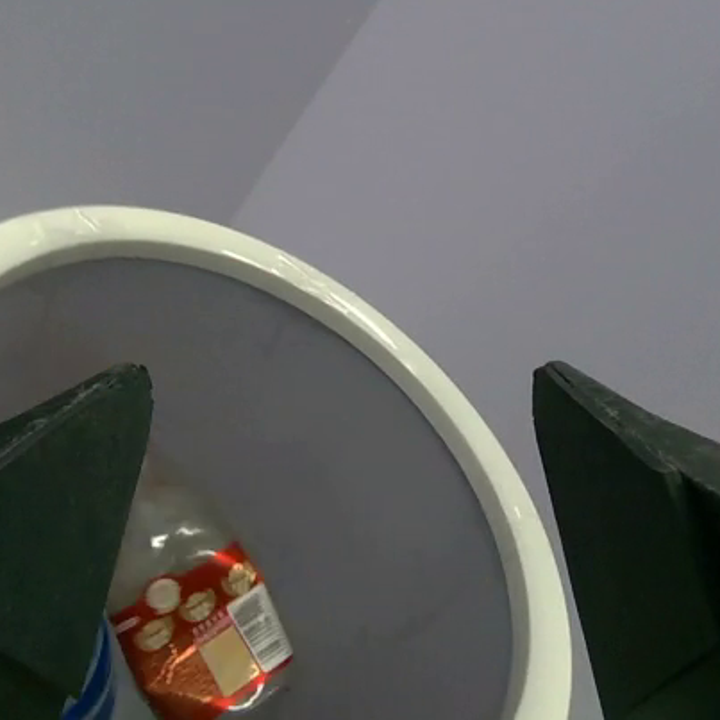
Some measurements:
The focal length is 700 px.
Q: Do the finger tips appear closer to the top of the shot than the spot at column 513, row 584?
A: Yes
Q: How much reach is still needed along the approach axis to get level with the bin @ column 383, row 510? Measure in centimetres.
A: ~5.5 centimetres
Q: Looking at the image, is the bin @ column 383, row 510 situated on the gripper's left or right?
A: Right
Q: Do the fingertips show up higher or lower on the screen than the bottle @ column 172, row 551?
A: Higher
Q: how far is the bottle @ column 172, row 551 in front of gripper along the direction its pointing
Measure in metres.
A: ~0.047 metres
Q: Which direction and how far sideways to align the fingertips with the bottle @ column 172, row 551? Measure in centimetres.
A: Left 9.7 centimetres
